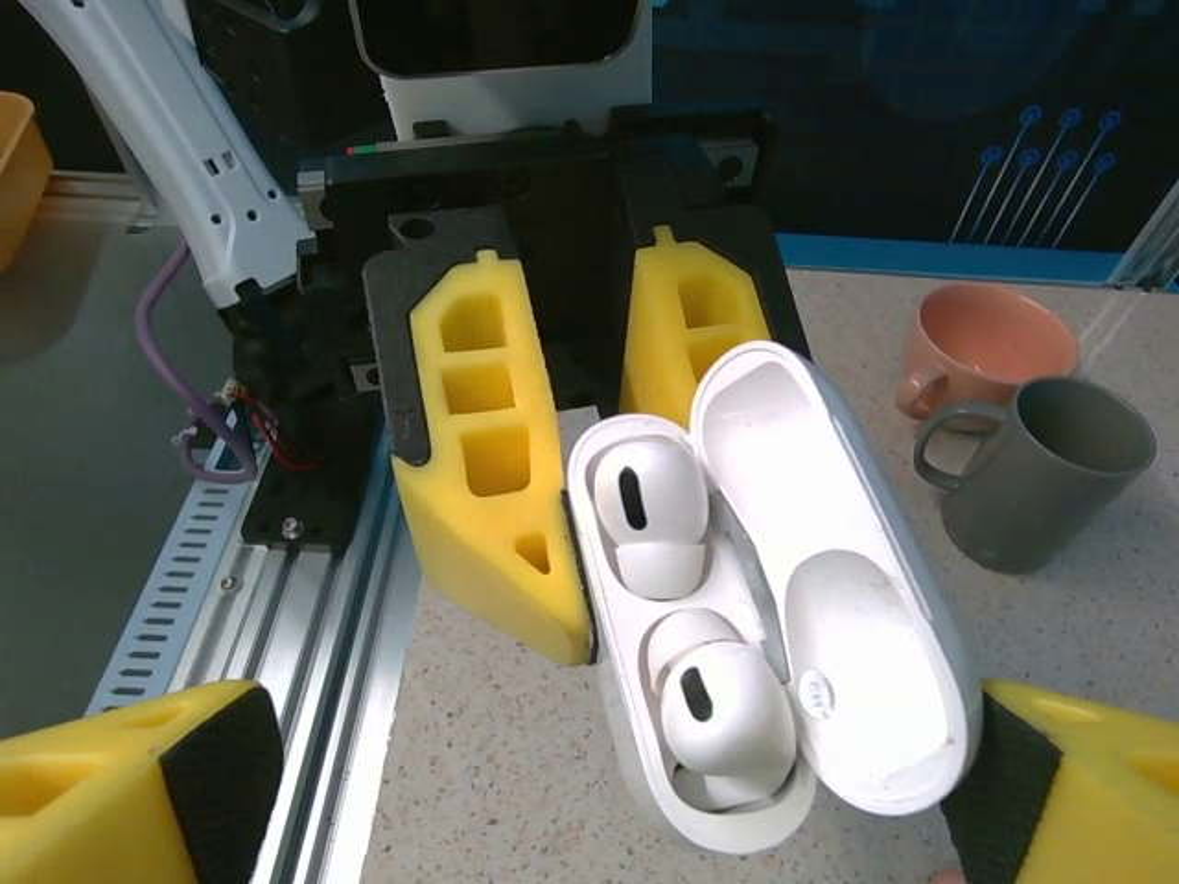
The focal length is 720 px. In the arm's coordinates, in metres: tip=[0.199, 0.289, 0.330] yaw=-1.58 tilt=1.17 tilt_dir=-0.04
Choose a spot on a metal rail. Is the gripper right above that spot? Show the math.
Metal rail: pixel (221, 553)
Spot straight below the gripper: (602, 717)
Error right in the image ≈ -0.225 m
Error up in the image ≈ 0.221 m
Image right, in the arm's axes = (cos(yaw), sin(yaw)) = (cos(-1.58), sin(-1.58)) = (-0.009, -1.000)
Image up, in the arm's axes = (-sin(yaw), cos(yaw)) = (1.000, -0.009)
Move = error right × image right + error up × image up = -0.225 × (-0.009, -1.000) + 0.221 × (1.000, -0.009) = (0.223, 0.223) m
Goal = tip + move = (0.199, 0.289) + (0.223, 0.223) = (0.422, 0.512) m
Distance to move = √(0.223² + 0.223²) = 0.315 m
Lined up (within 0.02 m)? 0.315 ≥ 0.02, so no
